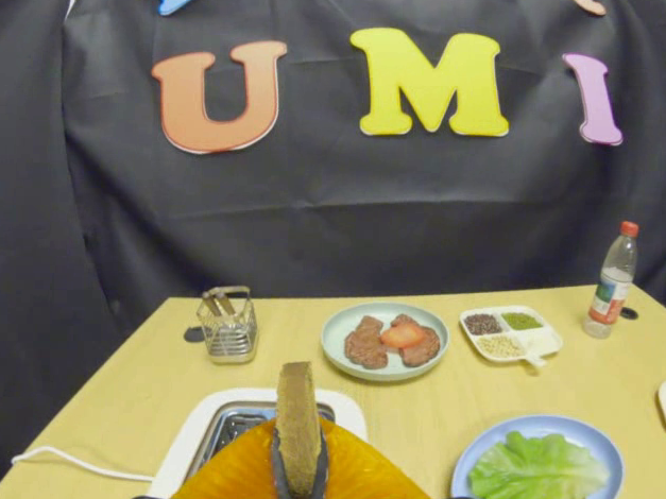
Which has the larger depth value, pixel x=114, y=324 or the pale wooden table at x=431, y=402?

pixel x=114, y=324

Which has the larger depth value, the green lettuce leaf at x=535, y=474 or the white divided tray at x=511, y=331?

white divided tray

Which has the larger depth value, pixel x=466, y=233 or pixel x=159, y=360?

pixel x=466, y=233

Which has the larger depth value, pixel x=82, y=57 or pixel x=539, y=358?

pixel x=82, y=57

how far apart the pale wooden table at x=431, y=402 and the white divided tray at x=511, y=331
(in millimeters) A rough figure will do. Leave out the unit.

223

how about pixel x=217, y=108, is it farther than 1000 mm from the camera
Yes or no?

No.

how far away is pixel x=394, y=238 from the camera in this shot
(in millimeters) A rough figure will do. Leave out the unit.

787

